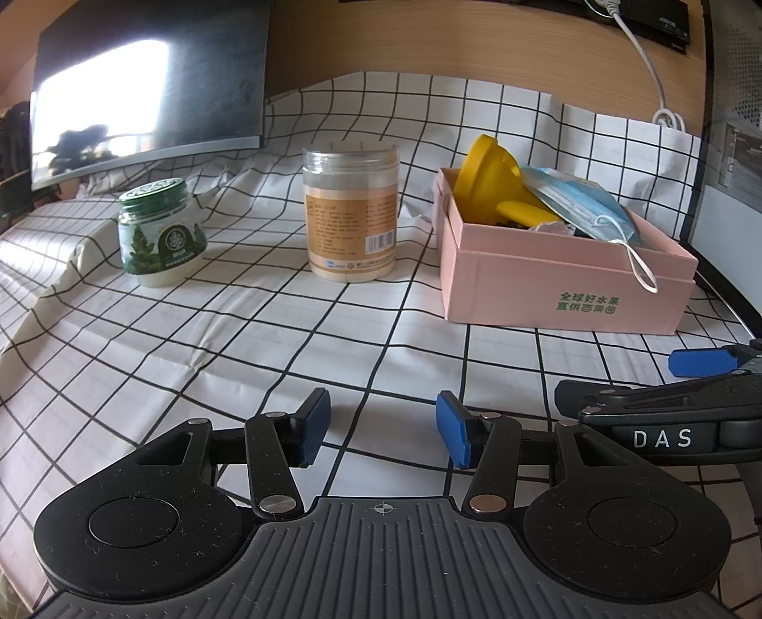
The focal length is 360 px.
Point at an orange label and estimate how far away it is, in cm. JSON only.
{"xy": [353, 215], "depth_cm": 24.9}
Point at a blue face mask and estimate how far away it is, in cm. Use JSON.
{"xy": [586, 205], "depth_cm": 23.8}
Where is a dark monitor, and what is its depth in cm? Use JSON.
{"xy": [143, 81], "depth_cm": 34.6}
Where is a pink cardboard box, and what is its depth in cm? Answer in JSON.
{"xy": [563, 291], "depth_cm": 21.1}
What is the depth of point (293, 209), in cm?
42.5
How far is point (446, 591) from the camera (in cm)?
4.0
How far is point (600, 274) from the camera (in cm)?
20.1
